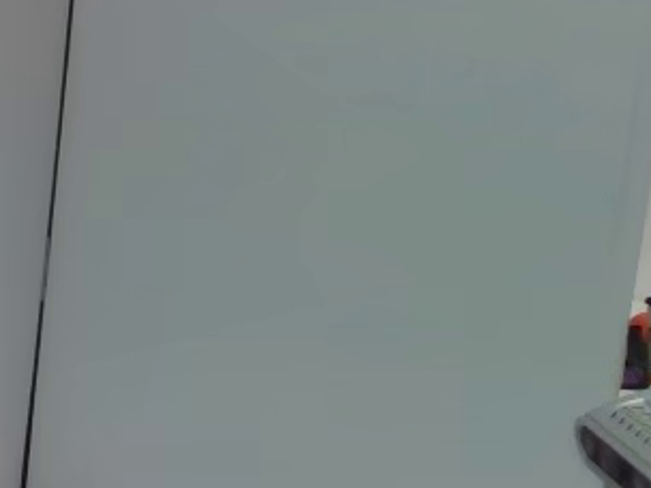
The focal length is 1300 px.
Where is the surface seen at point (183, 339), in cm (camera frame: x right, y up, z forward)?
(-9.8, -6.6, 89.3)

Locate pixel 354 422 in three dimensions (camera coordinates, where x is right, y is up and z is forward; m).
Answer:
(0.019, -0.120, 0.871)

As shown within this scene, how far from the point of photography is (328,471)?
0.879 metres

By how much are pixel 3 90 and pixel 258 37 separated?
0.168 m

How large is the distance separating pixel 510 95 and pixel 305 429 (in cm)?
26.1

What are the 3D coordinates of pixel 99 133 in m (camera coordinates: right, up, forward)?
(-0.155, 0.076, 0.893)

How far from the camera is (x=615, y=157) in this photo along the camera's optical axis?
2.678 feet

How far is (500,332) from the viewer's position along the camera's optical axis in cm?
84.4

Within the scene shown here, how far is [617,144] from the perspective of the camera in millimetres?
815

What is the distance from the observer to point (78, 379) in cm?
91.4

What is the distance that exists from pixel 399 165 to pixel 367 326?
0.109m

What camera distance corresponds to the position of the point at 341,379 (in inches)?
34.26

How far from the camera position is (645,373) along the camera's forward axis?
1975 mm

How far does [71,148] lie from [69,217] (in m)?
0.048

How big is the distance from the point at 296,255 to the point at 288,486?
159 mm

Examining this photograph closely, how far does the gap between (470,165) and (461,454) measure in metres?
0.190

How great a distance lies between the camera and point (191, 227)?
88.4cm

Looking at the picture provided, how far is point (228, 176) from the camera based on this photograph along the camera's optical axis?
0.874 m
